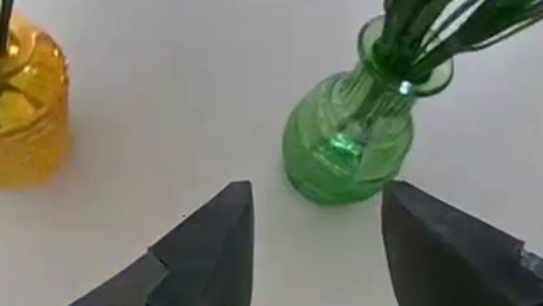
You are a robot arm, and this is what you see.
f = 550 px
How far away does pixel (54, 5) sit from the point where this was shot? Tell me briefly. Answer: Along the camera's viewing axis, pixel (54, 5) is 388 mm out.
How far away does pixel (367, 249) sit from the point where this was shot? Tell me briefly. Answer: Along the camera's viewing axis, pixel (367, 249) is 367 mm out.
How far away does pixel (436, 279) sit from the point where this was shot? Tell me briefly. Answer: Along the camera's viewing axis, pixel (436, 279) is 81 mm out.
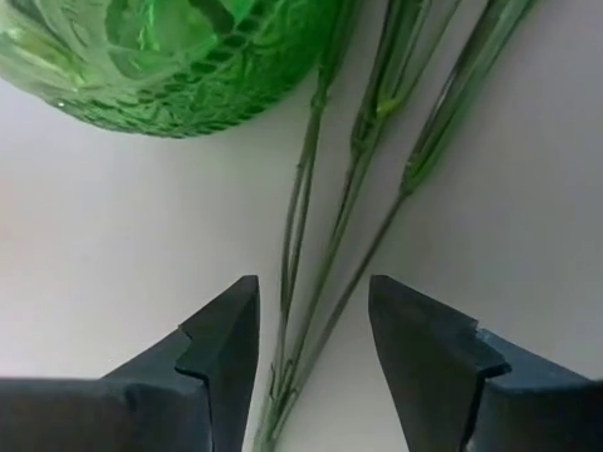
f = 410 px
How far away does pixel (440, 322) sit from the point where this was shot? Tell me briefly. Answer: Along the camera's viewing axis, pixel (440, 322) is 78 mm out.
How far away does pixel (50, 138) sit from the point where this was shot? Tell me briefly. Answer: Along the camera's viewing axis, pixel (50, 138) is 134 mm out.
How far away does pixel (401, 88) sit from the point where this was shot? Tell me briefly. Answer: Along the camera's viewing axis, pixel (401, 88) is 115 mm out.
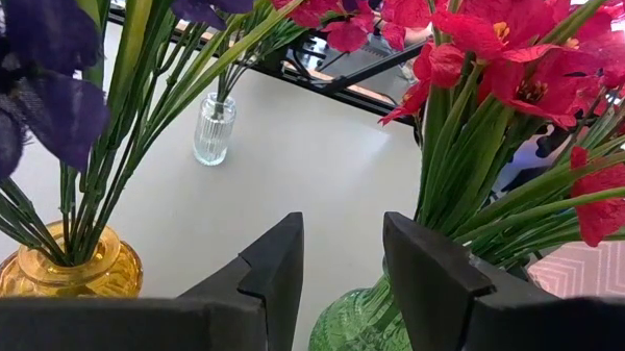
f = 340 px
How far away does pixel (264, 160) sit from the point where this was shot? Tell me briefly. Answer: Along the camera's viewing axis, pixel (264, 160) is 495 mm out.
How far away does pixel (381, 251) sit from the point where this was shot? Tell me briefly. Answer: Along the camera's viewing axis, pixel (381, 251) is 439 mm out.
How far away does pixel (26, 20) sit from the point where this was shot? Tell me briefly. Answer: Along the camera's viewing axis, pixel (26, 20) is 50 mm out.
